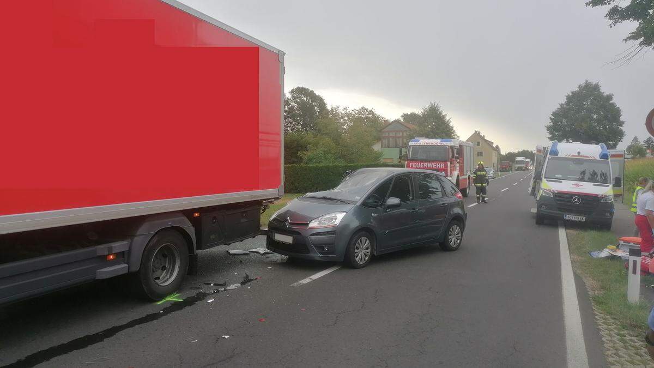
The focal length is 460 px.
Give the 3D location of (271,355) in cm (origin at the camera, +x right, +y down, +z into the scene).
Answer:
(-48, 148, 401)

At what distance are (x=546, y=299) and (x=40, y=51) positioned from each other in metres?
6.19

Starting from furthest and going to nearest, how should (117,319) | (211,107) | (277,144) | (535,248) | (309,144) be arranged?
(309,144), (535,248), (277,144), (211,107), (117,319)

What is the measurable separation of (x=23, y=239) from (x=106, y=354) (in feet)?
4.17

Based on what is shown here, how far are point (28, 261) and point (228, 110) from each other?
3096 mm

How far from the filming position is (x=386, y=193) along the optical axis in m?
7.87

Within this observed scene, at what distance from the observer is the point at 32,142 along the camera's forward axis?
390cm

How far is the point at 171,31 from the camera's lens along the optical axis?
5312 millimetres

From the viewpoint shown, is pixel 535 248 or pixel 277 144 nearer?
pixel 277 144

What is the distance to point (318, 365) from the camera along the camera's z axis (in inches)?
151

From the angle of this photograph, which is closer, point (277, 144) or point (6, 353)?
point (6, 353)

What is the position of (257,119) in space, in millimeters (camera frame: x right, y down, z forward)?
(-1039, -970, 6918)

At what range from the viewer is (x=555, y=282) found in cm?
680

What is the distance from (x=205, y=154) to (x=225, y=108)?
0.76 m

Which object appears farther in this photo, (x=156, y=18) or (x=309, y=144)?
(x=309, y=144)

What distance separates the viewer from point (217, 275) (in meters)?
6.90

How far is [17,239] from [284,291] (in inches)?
121

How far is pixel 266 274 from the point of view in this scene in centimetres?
697

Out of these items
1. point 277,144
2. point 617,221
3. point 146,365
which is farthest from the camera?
point 617,221

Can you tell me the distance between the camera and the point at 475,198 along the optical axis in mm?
24000

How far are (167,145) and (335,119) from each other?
37.2m

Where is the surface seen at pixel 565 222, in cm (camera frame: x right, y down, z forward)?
(730, 118, 1416)

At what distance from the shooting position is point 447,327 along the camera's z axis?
4.80m
